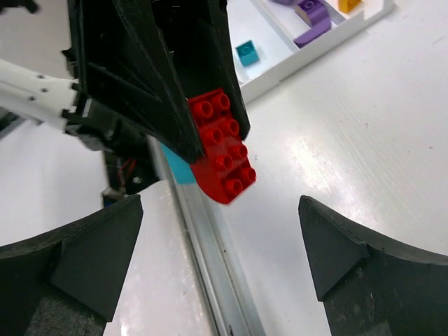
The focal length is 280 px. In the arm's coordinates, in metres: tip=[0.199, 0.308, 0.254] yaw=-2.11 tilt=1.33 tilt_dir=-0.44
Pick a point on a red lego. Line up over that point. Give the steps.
Red lego: pixel (222, 173)
Going straight down, the gripper lands at: (227, 206)
Error right in the picture ≈ 0.001 m
Error up in the picture ≈ 0.018 m
Picture right, in the arm's axes = (cos(yaw), sin(yaw)) = (cos(-2.11), sin(-2.11)) = (-0.513, -0.858)
Picture up, in the arm's axes = (-sin(yaw), cos(yaw)) = (0.858, -0.513)
Move = error right × picture right + error up × picture up = 0.001 × (-0.513, -0.858) + 0.018 × (0.858, -0.513) = (0.015, -0.010) m
Target = tip + move = (0.199, 0.308) + (0.015, -0.010) = (0.214, 0.298) m
Length of the move = √(0.015² + (-0.010)²) = 0.018 m
Lined up to begin with (within 0.02 m)? 0.018 < 0.02, so yes
